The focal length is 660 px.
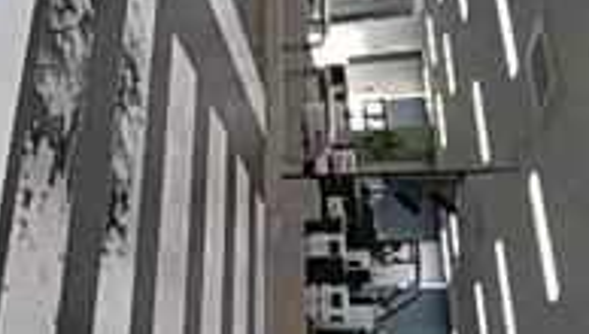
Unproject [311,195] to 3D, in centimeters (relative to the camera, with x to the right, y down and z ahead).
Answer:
(14.4, 31.6, 746.2)

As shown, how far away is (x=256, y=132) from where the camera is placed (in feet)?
22.502

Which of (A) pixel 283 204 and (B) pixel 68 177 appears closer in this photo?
(B) pixel 68 177

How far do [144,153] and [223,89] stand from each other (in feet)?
6.966

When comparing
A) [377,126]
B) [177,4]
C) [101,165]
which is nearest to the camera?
[101,165]

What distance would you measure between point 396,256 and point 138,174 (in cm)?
925.9

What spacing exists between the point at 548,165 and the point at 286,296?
2.963 metres

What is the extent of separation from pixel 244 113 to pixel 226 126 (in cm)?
89.1

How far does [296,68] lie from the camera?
931.1cm

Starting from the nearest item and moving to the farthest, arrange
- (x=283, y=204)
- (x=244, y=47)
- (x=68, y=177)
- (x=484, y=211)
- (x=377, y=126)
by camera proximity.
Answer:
(x=68, y=177) < (x=244, y=47) < (x=283, y=204) < (x=484, y=211) < (x=377, y=126)

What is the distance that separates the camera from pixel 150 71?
140.79 inches

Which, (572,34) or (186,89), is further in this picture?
(572,34)

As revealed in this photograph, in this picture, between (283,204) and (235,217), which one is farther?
(283,204)

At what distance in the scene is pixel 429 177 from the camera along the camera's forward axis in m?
7.367

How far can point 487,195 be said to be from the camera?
9340 mm

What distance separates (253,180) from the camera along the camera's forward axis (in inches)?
257.11

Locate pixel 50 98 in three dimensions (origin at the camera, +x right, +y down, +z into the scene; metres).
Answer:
(-0.919, -0.257, 2.360)

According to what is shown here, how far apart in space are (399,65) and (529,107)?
12.736 feet

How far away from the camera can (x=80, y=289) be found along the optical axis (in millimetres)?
2531

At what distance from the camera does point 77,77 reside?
262.1 cm

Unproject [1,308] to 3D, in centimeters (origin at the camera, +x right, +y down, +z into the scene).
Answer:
(-91.9, 44.7, 195.4)

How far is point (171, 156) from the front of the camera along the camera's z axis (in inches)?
152.22

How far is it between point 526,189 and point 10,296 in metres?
6.318
